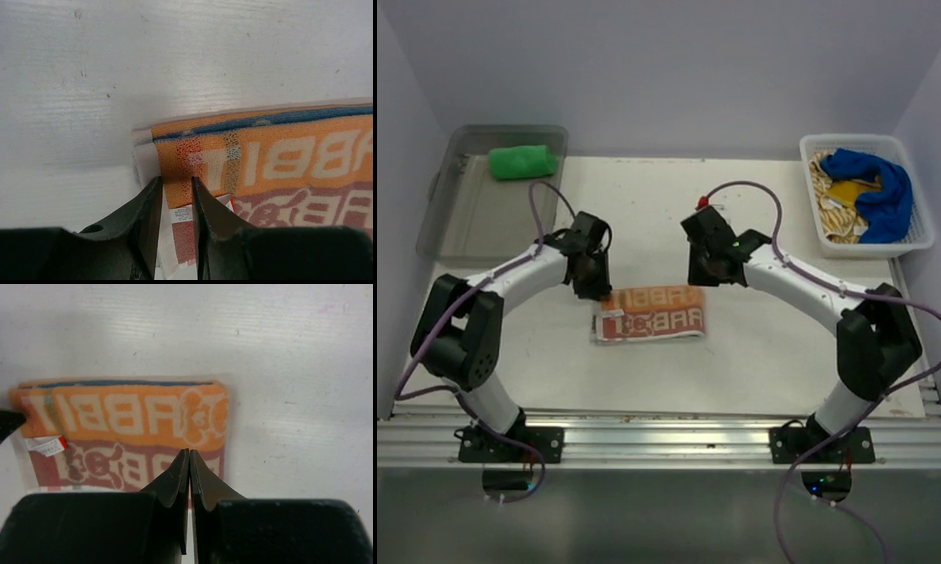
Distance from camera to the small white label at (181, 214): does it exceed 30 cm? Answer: no
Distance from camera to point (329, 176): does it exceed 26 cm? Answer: no
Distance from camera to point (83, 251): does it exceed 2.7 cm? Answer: yes
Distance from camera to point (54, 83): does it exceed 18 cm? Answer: no
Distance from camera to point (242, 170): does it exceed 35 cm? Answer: no
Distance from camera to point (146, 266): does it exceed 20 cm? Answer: no
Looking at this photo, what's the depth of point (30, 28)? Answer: around 12.0 cm
